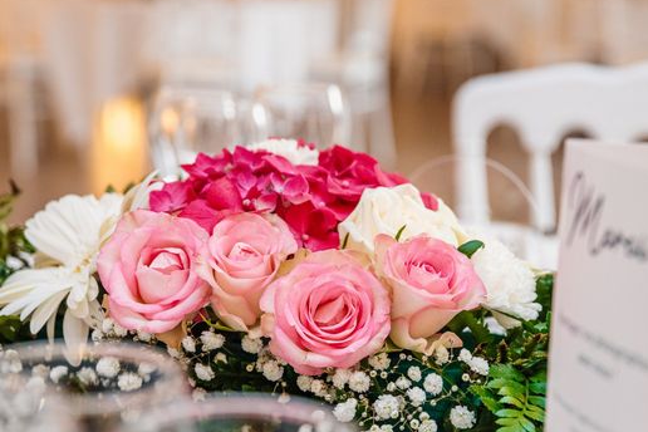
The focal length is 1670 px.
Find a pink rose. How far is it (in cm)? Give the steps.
Position in the image: (325, 313)
Opposite edges: (266, 335), (384, 289)
Apparent size = √((384 - 266)² + (335 - 289)²) = 127 px
Actual size ≈ 5.3 cm
Distance from the camera = focal length · actual size / apparent size = 1670 · 5.3 / 127 = 69.7 cm
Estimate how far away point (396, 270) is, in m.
0.70
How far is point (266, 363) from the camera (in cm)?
72.5
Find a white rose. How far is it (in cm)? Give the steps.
Position in the image: (397, 217)
Opposite edges: (338, 226), (456, 219)
Apparent size = √((456 - 338)² + (226 - 219)²) = 118 px
Actual size ≈ 5.2 cm
Distance from the camera = focal length · actual size / apparent size = 1670 · 5.2 / 118 = 73.6 cm
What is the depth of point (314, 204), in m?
0.75
